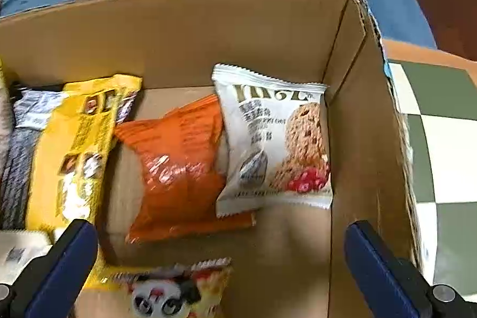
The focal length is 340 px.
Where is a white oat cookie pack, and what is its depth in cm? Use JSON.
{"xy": [276, 143], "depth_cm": 19.7}
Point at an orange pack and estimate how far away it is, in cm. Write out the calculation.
Location: (179, 170)
Edge pixels: (159, 118), (191, 234)
Apparent span = sqrt((191 - 159)**2 + (234 - 118)**2) = 120 px
True span ~ 8.0 cm
Distance = focal length * true span / apparent span = 340 * 8.0 / 120 = 22.7 cm
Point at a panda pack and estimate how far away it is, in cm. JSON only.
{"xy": [179, 315], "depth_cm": 17.0}
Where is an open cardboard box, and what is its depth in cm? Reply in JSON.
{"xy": [168, 25], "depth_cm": 19.6}
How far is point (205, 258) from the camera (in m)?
0.22
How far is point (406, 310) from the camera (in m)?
0.07
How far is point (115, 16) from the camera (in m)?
0.19
